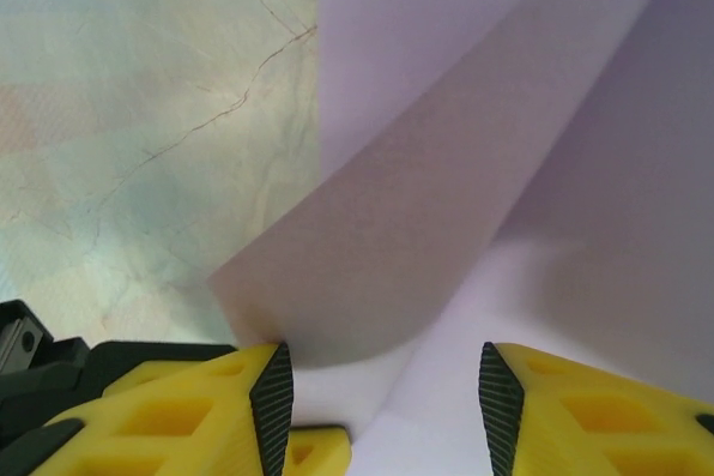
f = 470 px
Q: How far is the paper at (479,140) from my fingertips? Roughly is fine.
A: The separation between the fingertips and the paper at (479,140) measures 0.05 m.
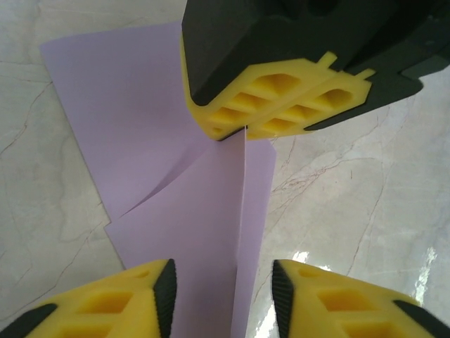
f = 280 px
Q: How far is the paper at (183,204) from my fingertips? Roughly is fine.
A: The separation between the fingertips and the paper measures 0.05 m.
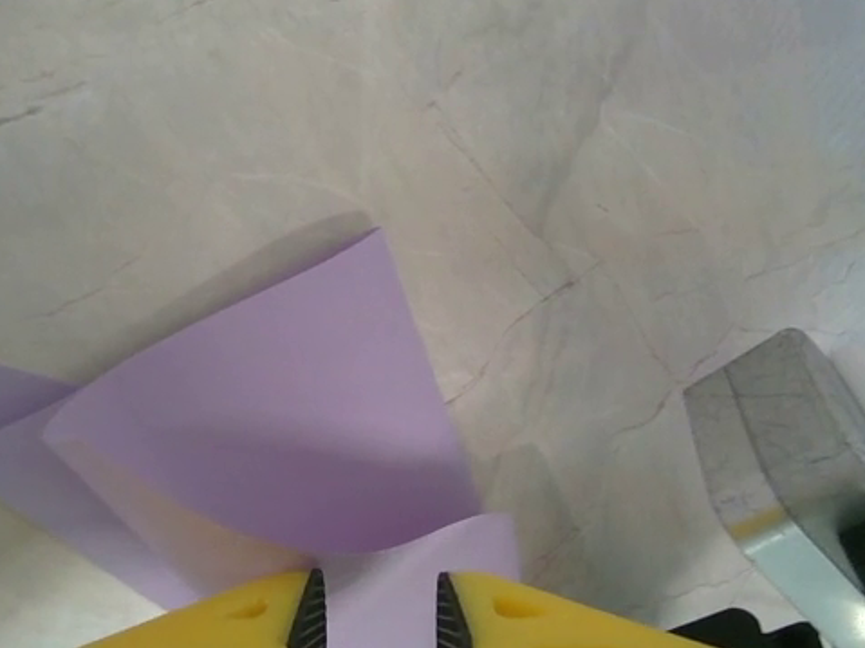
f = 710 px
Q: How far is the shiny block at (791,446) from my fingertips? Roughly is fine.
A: The separation between the fingertips and the shiny block at (791,446) measures 0.06 m.
